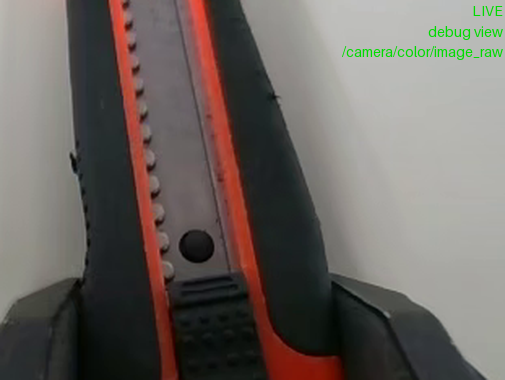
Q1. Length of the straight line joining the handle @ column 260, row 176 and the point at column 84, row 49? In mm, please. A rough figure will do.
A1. 39

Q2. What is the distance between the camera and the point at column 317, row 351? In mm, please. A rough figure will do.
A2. 86

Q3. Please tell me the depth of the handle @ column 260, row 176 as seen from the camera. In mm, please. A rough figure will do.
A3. 98

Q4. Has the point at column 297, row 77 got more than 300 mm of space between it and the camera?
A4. nope

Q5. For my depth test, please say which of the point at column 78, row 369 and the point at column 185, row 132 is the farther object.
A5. point at column 185, row 132

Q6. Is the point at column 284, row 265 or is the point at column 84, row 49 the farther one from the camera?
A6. point at column 84, row 49

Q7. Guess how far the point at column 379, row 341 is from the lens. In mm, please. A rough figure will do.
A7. 76

